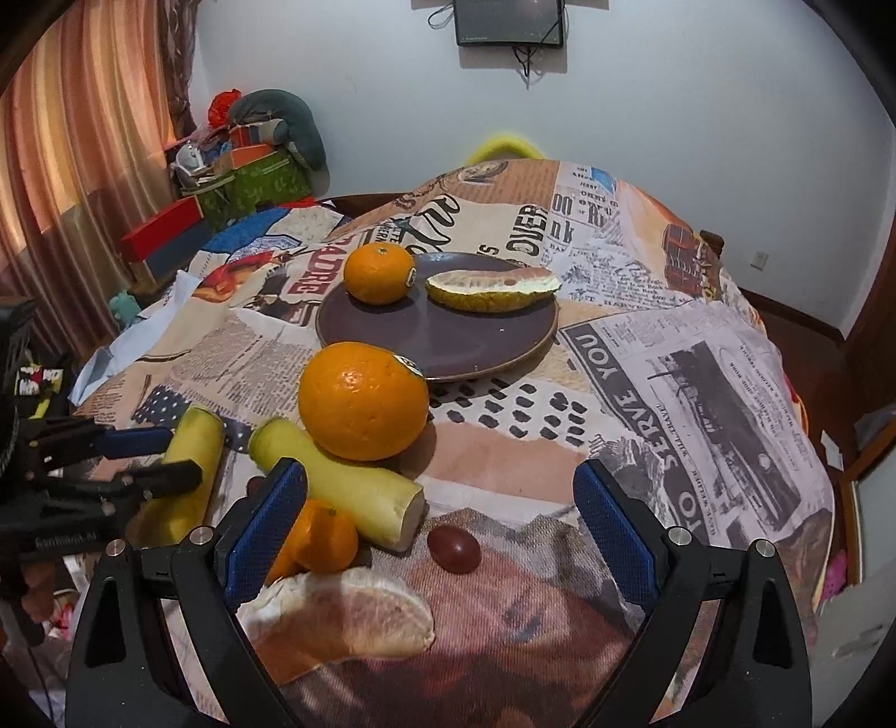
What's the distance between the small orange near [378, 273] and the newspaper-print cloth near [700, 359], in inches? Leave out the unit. 11.1
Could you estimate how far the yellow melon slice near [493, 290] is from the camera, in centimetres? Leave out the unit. 26.5
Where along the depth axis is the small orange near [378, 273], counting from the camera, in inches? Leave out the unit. 10.8
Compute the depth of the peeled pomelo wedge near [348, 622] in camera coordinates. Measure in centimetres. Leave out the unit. 11.3
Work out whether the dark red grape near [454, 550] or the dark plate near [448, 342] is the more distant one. dark plate
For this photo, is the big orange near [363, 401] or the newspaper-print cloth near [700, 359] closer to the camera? big orange
